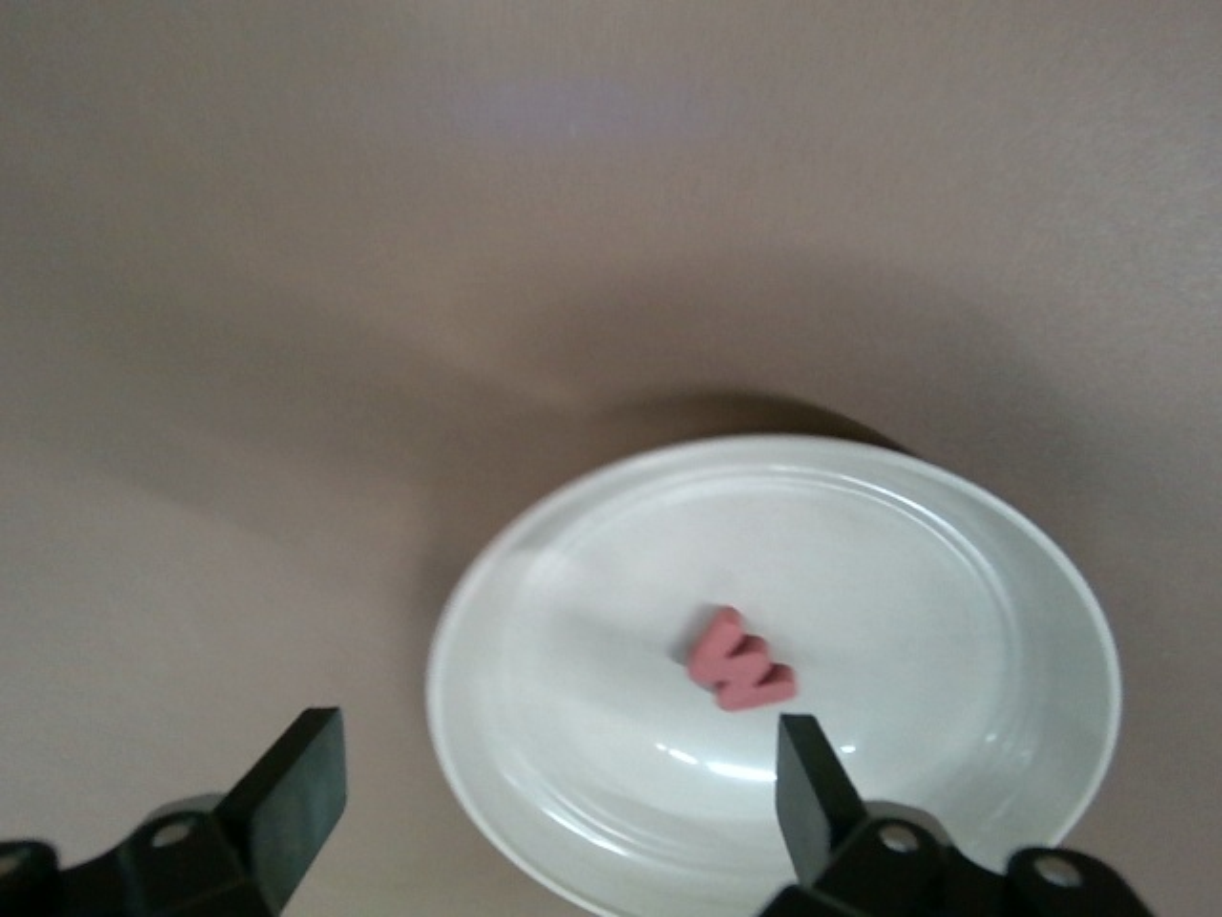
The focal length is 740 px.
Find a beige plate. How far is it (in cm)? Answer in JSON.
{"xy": [575, 705], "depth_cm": 24.4}
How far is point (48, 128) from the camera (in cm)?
18.6
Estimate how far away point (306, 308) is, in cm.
20.0
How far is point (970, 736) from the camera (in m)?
0.233
